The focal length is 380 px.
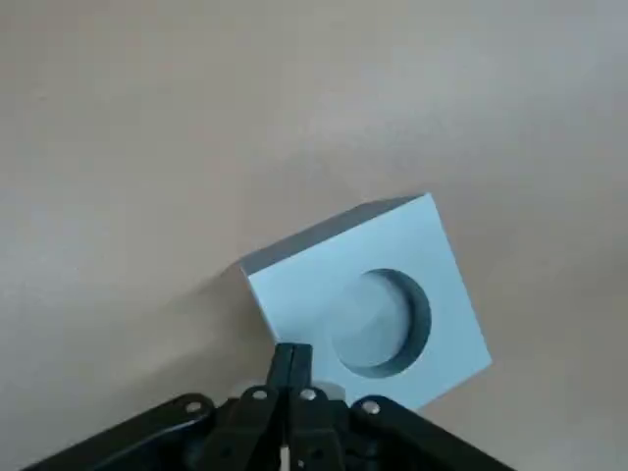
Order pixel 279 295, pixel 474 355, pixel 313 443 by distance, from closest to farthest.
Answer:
pixel 313 443, pixel 279 295, pixel 474 355

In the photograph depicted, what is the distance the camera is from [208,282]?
22.2 centimetres

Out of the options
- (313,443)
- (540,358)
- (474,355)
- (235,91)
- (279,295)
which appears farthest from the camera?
(540,358)

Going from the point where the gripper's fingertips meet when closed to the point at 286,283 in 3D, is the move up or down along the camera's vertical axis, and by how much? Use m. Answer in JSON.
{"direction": "up", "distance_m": 0.033}

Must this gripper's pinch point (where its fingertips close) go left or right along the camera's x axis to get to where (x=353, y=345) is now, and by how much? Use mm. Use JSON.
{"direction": "right", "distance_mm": 26}

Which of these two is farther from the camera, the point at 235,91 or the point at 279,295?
the point at 235,91

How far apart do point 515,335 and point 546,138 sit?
14.2 cm

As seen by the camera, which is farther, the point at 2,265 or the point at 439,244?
the point at 2,265

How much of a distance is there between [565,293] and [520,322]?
1.72 inches

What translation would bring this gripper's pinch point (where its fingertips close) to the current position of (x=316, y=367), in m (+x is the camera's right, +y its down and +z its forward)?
(0.009, 0.003, 0.007)

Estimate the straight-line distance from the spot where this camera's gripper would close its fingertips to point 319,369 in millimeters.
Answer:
13

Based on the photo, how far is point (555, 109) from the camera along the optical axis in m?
0.270

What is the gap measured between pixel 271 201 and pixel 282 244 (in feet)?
0.109

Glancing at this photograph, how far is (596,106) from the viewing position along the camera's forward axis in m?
0.277

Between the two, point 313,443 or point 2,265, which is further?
point 2,265

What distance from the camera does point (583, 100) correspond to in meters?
0.274

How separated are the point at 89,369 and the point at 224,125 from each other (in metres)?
0.157

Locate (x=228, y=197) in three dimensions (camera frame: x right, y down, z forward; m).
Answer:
(-0.051, -0.025, 0.222)

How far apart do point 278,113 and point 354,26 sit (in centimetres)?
7.4

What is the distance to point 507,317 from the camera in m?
0.271

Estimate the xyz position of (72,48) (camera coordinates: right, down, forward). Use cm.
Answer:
(-12.8, -10.1, 19.9)

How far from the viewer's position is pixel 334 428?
9.1cm

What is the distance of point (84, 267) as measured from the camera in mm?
206

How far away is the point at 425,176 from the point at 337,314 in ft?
0.405

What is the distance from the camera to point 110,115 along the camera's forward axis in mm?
205

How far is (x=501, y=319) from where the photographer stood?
269 mm

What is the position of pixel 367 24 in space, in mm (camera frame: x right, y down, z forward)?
(32, -135, 234)
